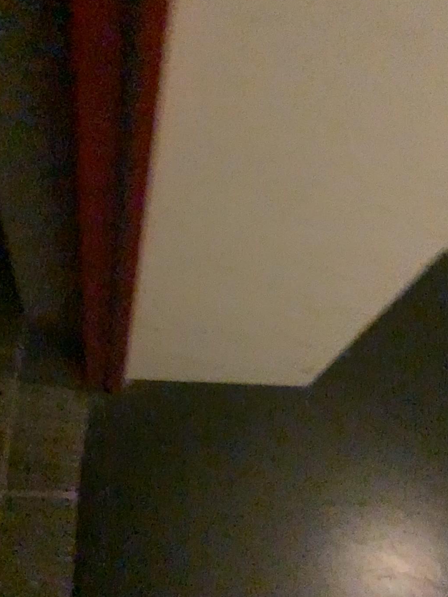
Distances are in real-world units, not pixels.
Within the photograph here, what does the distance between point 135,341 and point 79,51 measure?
0.55 meters

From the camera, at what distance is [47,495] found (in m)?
1.04

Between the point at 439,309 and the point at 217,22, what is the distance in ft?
3.20

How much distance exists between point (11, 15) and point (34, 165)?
146 millimetres

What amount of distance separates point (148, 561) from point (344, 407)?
40cm

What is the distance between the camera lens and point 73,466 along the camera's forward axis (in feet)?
3.50

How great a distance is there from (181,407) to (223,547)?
0.73ft

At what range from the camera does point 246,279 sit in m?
0.78

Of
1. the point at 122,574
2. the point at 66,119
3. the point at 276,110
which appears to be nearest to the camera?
the point at 276,110

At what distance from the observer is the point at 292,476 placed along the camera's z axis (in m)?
1.12

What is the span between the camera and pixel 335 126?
526 mm

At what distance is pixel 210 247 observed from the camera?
2.30ft

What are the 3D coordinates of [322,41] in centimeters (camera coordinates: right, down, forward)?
(6, -17, 44)

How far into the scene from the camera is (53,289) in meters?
0.85

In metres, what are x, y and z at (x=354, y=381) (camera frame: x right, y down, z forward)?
(0.22, 0.14, 1.19)

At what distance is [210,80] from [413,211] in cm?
25

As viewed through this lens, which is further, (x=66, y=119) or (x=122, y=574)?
(x=122, y=574)

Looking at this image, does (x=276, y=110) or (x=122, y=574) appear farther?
(x=122, y=574)

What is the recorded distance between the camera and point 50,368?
3.66 feet

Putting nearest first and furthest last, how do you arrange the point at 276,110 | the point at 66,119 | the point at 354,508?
the point at 276,110 → the point at 66,119 → the point at 354,508

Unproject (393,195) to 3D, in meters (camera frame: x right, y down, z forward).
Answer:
(0.15, -0.09, 0.61)

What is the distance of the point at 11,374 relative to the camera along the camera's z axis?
3.62ft

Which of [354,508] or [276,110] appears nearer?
[276,110]
